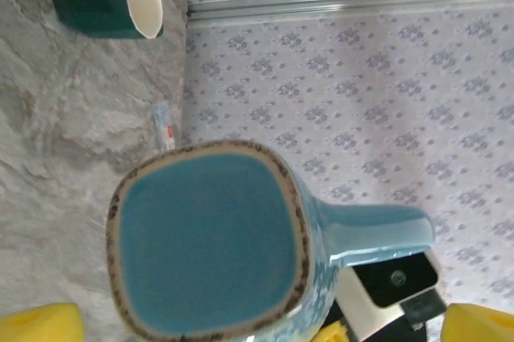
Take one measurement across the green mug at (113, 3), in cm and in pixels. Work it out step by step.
Real size ≈ 13.0 cm
Edge pixels: (54, 3), (161, 3)
Size in the image = 161 - 54 = 107 px
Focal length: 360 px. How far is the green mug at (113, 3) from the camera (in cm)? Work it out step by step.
Distance from the camera = focal length · real size / size in the image = 360 · 13.0 / 107 = 43.7 cm
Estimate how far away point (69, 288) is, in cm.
49.3
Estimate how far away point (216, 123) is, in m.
0.870
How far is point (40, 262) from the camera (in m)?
0.444
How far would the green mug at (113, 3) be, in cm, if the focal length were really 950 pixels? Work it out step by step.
Distance from the camera = focal length · real size / size in the image = 950 · 13.0 / 107 = 115.4 cm
